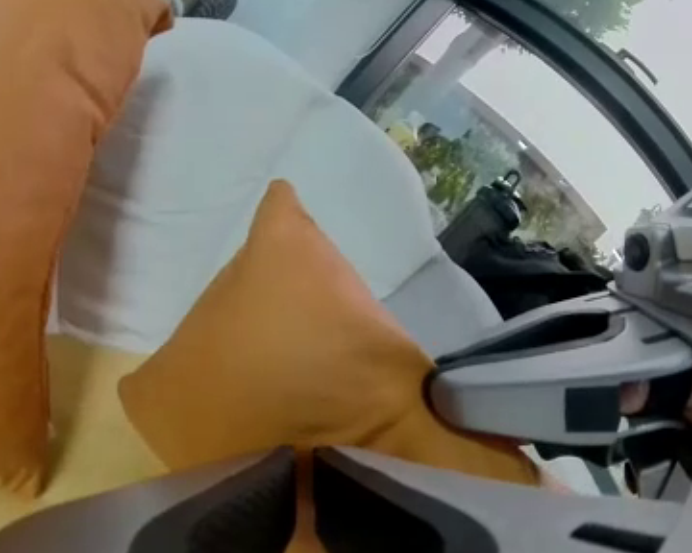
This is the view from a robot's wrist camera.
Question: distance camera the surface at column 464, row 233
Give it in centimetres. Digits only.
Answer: 49.0

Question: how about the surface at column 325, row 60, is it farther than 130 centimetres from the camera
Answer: Nope

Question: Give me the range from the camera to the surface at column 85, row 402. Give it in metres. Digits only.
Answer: 0.174

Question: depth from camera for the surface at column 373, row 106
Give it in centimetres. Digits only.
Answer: 84.7

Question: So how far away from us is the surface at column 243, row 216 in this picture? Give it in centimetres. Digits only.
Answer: 29.3

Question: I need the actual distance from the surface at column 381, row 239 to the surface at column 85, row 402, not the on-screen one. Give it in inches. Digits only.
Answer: 13.5

